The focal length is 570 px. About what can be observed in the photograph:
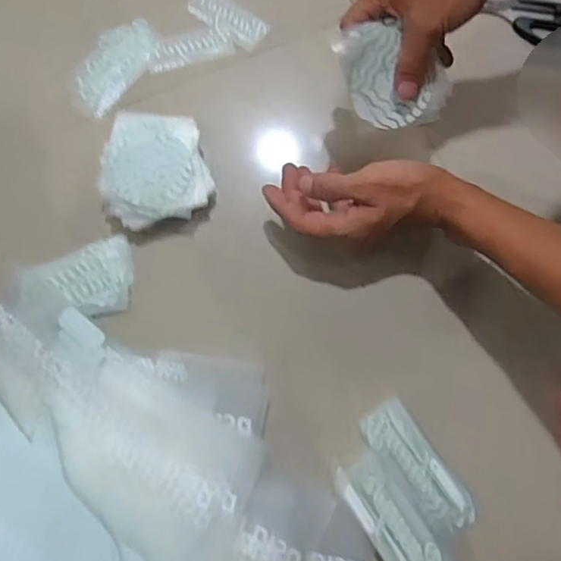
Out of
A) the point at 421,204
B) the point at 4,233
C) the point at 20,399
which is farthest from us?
the point at 4,233

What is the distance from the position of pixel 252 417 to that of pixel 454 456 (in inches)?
6.93

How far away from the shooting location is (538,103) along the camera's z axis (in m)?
0.54

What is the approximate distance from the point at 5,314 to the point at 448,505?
399mm

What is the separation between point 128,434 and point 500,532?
0.30 meters

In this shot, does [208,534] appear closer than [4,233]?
Yes

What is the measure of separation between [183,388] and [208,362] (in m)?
0.03

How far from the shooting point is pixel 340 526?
499mm

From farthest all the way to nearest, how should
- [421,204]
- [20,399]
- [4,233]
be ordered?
[4,233] → [20,399] → [421,204]

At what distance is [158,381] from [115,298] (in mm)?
87

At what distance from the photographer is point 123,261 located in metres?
0.52

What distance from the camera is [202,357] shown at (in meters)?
0.49

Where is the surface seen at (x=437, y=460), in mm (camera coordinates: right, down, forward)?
(130, 136, 518)

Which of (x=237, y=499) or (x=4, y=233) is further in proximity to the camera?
(x=4, y=233)

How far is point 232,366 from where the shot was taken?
503mm

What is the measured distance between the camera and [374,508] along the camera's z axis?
1.606 ft

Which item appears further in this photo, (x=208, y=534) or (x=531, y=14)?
(x=531, y=14)

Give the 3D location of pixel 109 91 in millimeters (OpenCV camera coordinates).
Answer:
(-170, -192, 541)

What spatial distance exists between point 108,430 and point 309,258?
0.690 feet

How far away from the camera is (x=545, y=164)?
542 mm

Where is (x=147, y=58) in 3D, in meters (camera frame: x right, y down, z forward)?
(-0.136, -0.229, 0.546)

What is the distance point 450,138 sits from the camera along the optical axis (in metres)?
0.55

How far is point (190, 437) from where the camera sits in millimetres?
474
